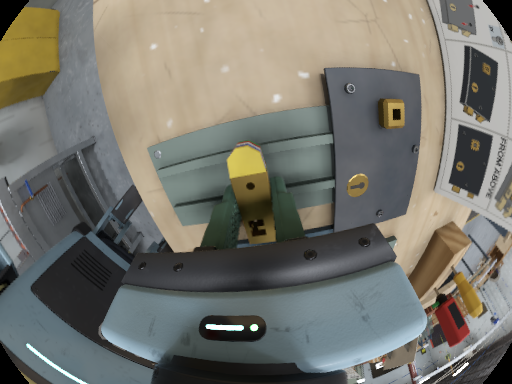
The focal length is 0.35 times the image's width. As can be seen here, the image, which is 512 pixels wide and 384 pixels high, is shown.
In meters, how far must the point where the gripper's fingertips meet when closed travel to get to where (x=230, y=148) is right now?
0.04

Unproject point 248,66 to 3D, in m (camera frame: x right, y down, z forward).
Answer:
(-0.006, -0.102, 0.121)

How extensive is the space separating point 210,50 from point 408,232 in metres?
0.35

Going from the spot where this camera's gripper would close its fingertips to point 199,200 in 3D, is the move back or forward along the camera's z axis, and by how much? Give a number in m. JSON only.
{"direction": "forward", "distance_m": 0.026}

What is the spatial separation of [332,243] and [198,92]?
14.9cm

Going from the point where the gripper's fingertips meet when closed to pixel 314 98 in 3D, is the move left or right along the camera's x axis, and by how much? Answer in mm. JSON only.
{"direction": "right", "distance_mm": 50}

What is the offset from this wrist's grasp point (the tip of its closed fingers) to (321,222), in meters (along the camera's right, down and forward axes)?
(0.077, 0.037, 0.046)

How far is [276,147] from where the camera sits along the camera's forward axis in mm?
144

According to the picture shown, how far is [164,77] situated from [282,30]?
110 millimetres

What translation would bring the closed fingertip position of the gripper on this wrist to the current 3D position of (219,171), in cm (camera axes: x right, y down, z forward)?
(-3.4, -1.8, 1.2)

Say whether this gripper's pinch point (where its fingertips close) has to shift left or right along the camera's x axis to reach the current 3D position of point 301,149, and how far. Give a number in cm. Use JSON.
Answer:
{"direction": "right", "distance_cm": 4.1}

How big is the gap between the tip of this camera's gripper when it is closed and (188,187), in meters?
0.07

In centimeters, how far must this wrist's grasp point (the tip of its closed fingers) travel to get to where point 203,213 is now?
7.3

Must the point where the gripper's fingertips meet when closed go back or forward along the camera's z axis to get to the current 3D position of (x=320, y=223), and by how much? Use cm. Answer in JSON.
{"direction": "forward", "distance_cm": 4.6}

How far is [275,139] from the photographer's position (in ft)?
0.49

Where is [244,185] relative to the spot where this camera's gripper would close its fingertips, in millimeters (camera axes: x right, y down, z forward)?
(-8, -3, -28)

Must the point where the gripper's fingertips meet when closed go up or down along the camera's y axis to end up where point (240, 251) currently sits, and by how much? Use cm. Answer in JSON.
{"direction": "down", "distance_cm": 2.4}

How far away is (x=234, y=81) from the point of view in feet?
0.42

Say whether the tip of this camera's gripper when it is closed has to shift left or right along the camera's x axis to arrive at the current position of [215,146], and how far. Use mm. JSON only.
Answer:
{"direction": "left", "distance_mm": 36}

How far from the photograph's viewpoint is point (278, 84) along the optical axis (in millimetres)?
129
